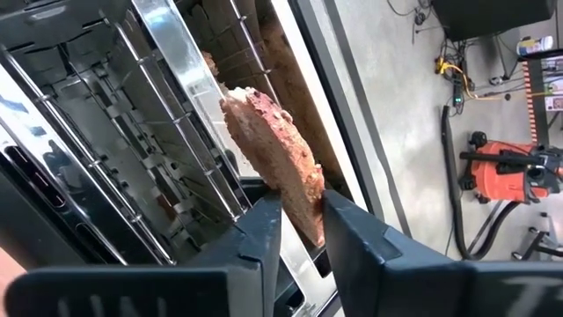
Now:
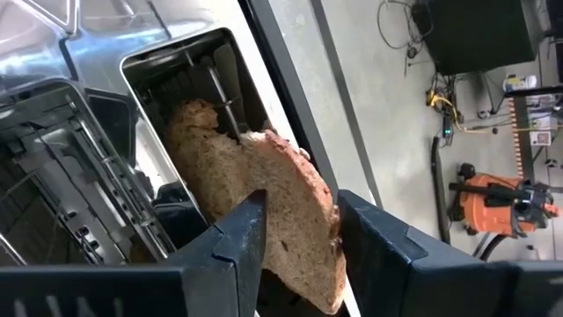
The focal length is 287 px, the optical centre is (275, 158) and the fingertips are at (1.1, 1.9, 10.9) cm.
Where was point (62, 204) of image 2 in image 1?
[94, 148]
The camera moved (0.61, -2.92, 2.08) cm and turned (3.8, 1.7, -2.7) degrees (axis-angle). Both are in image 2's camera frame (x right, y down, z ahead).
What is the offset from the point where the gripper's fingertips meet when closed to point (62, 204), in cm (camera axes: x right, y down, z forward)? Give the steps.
In image 1: (94, 148)
Lens distortion: small
With the camera's turn undone = (94, 148) rotated by (-3.8, -1.7, 2.7) degrees = (82, 158)
Shift in y = 158 - 204 = -46 px
Pixels from centre = 158 - 158 = 0 px
Depth = (focal length × move down - pixels from centre × move ahead) / shift = (287 × (-2.92) - 0 × 2.08) / (-46) = (-838.04 - 0) / (-46) = -838.04 / (-46) = 18.2 cm
Right of the camera = (x - centre x) × depth / focal length = (62 - 275) × 18.2 / 287 = -13.5 cm
Down from the camera = (y - centre y) × depth / focal length = (204 - 158) × 18.2 / 287 = 2.9 cm
From the fingertips = (right, down, depth) - fingertips = (-13.5, 2.9, 18.2) - (1.1, 1.9, 10.9) = (-14.6, 1.0, 7.3) cm
Between the fingers? no
